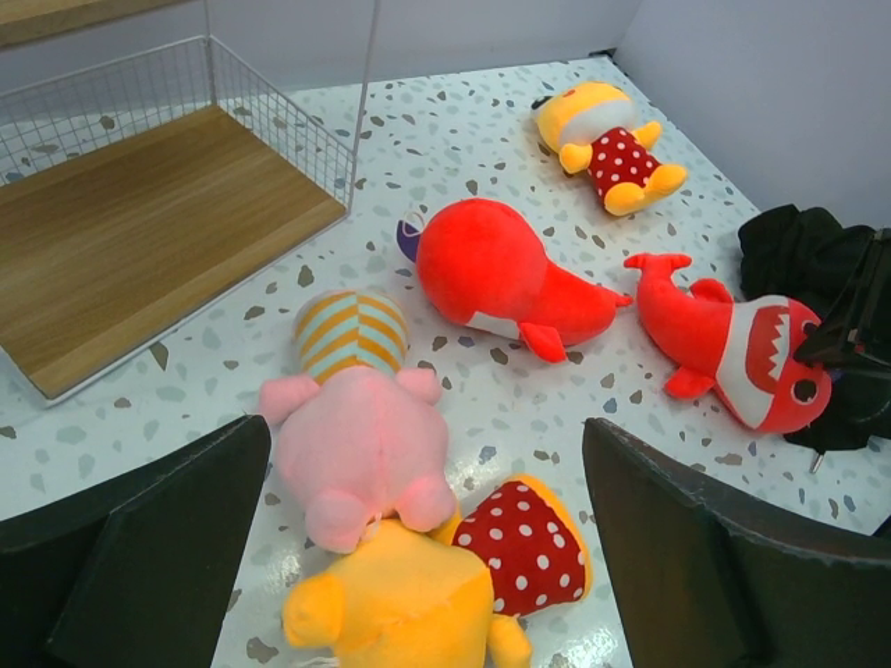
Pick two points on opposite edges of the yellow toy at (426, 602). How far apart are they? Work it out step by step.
Real size ≈ 18.5 cm
Edge pixels: (292, 645), (587, 551)
Size in the image = √((587 − 292)² + (645 − 551)²) = 310 px
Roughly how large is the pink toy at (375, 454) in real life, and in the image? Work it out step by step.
Real size ≈ 10.9 cm
Edge pixels: (278, 471), (447, 442)
Size in the image = √((447 − 278)² + (471 − 442)²) = 171 px
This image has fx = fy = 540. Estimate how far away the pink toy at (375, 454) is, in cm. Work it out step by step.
Depth = focal length × real size / size in the image = 540 × 10.9 / 171 = 34.4 cm
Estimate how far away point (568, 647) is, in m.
0.378
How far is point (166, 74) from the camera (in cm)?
52.2
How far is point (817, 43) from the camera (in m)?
0.678
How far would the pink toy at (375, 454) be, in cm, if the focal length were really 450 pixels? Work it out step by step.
Depth = focal length × real size / size in the image = 450 × 10.9 / 171 = 28.7 cm
